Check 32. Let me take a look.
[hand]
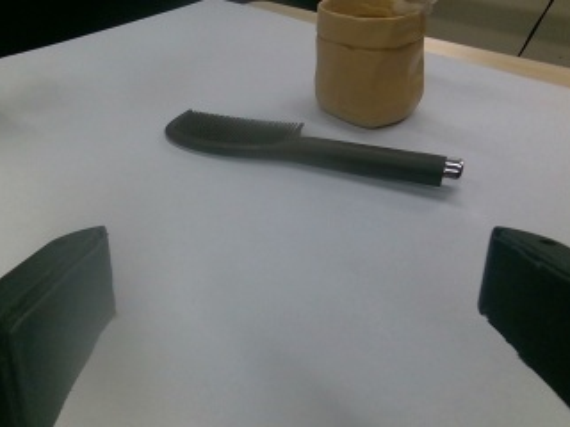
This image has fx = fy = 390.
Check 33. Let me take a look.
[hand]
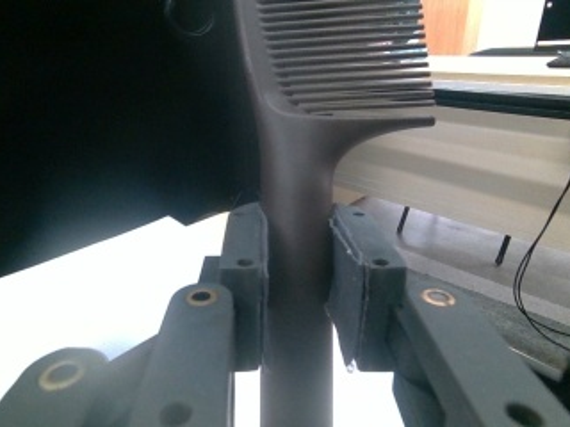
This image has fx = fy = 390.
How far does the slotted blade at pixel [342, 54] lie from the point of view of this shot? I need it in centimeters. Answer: 9.1 cm
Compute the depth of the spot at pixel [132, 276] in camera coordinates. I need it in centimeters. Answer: 38.8 cm
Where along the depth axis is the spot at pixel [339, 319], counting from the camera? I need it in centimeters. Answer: 8.9 cm
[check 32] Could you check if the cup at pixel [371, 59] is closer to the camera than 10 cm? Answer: No
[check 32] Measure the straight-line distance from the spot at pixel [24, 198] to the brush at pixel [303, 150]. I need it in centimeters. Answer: 19.0 cm
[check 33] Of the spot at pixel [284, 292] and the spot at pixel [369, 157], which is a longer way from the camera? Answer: The spot at pixel [369, 157]
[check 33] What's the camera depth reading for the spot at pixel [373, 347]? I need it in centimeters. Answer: 7.8 cm
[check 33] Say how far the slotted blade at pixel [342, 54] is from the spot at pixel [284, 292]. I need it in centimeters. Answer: 5.8 cm
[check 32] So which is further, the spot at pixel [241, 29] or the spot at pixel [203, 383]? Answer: The spot at pixel [241, 29]
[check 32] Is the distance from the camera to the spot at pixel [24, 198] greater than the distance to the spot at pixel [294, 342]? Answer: Yes
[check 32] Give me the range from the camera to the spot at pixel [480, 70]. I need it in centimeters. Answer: 37.1 cm
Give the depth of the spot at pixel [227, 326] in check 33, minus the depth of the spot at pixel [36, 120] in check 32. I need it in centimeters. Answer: -26.7 cm
